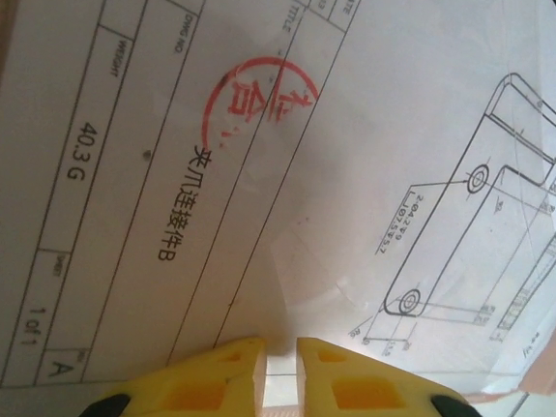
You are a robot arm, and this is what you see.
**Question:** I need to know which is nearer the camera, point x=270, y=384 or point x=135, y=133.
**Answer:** point x=135, y=133

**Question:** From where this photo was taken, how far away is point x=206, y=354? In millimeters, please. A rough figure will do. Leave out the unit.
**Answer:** 79

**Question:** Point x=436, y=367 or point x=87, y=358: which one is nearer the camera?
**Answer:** point x=87, y=358

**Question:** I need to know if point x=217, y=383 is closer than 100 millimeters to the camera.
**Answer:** yes

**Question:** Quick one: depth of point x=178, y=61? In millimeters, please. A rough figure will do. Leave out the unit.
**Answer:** 61

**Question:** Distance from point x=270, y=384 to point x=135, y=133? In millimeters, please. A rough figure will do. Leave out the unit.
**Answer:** 73

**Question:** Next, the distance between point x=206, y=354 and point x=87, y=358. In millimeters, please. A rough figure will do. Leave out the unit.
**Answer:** 23

